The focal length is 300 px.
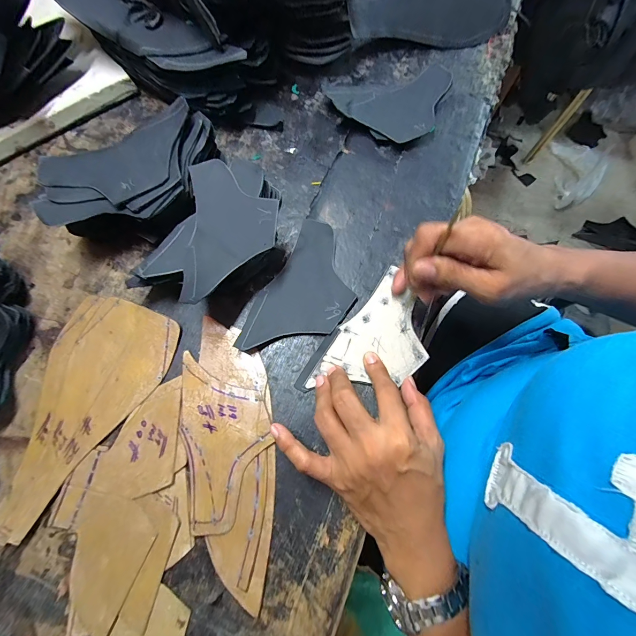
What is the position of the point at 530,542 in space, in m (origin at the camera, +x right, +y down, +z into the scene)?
(0.114, 0.120, 0.164)

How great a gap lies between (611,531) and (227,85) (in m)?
0.471

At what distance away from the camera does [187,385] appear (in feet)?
0.914

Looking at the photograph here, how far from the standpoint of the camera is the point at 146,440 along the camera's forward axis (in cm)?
26.6

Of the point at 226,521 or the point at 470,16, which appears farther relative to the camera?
the point at 470,16

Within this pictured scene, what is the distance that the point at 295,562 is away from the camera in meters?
0.242

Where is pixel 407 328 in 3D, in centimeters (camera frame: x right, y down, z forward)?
(8.5, 1.0, 29.0)

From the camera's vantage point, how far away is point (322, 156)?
355 mm

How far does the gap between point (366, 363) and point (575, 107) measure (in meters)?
1.370

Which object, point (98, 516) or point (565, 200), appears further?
point (565, 200)

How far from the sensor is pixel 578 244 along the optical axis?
3.892ft

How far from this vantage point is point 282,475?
25.9 cm

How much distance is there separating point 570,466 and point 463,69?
464mm

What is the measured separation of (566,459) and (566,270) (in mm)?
140

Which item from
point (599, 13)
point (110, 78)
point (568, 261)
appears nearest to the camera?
point (568, 261)

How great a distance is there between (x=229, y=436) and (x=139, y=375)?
0.103 metres

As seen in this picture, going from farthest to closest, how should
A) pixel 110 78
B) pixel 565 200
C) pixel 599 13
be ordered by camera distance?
pixel 565 200 > pixel 599 13 > pixel 110 78

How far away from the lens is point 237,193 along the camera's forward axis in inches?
11.45

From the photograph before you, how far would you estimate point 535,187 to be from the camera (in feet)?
4.141

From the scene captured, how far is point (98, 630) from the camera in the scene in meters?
0.225

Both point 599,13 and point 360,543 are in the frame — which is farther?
point 599,13

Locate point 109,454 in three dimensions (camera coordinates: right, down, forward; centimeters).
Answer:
(-18.1, 11.8, 26.4)

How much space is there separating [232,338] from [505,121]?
1.652 meters
